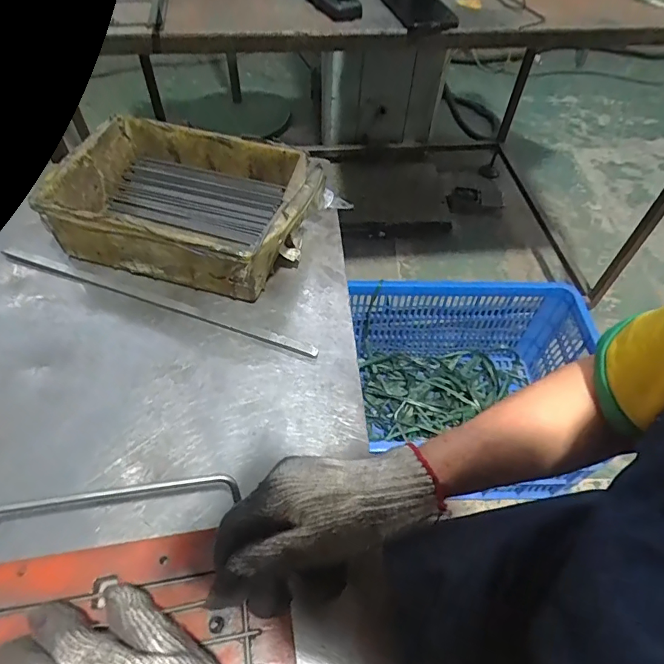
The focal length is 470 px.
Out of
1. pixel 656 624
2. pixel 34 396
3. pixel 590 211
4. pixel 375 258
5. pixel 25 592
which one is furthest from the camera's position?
pixel 590 211

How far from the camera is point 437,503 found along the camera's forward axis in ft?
0.981

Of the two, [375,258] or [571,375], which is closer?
[571,375]

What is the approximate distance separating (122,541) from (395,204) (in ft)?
5.205

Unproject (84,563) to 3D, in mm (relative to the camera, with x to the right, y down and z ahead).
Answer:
(-176, 165, 335)

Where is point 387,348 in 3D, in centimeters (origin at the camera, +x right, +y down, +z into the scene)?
(14.6, 4.2, 124.2)

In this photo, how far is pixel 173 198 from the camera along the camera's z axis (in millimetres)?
560

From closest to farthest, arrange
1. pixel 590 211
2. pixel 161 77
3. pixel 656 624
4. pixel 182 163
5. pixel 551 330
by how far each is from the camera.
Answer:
pixel 656 624
pixel 182 163
pixel 551 330
pixel 590 211
pixel 161 77

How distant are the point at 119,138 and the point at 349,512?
518 millimetres

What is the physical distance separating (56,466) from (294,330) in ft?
0.776

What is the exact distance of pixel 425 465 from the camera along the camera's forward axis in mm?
302

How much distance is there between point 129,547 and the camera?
0.345 metres

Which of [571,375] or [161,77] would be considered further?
[161,77]

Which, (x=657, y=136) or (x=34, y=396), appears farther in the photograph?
(x=657, y=136)

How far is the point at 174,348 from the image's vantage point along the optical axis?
454mm

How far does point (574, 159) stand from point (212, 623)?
2199mm

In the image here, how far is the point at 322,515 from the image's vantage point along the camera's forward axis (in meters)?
0.277

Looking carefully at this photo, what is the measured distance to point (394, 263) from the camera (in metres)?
1.533

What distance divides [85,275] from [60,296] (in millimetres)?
33

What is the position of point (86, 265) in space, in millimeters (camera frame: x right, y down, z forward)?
(-266, -73, 510)

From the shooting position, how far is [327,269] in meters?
0.533

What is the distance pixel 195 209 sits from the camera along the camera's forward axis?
55.3cm

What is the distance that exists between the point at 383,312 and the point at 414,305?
3.08 inches
